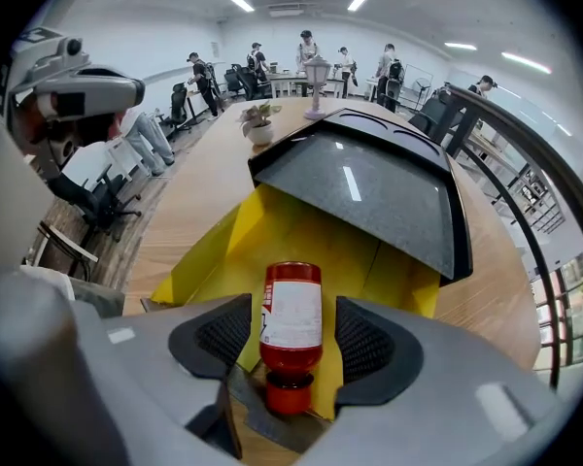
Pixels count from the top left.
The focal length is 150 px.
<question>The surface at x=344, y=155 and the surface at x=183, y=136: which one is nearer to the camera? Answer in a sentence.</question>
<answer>Of the surface at x=344, y=155 and the surface at x=183, y=136, the shallower in depth is the surface at x=344, y=155.</answer>
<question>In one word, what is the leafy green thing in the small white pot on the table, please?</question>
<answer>Plant</answer>
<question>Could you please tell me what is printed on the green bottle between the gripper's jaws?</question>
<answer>The bottle is red, not green.</answer>
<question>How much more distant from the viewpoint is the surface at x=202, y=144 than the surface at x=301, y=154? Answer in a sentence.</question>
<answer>The camera's distance to the surface at x=202, y=144 is greater than its distance to the surface at x=301, y=154 by 7.2 inches.</answer>
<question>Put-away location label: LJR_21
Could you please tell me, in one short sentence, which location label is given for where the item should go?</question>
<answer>The location label given is LJR_21.</answer>
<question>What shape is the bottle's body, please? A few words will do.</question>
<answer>Roughly cylindrical</answer>
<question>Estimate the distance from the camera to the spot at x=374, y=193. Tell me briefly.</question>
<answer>The spot at x=374, y=193 sits 4.9 inches from the camera.</answer>
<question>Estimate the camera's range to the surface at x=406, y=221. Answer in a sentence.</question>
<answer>The distance from the camera to the surface at x=406, y=221 is 4.3 inches.</answer>
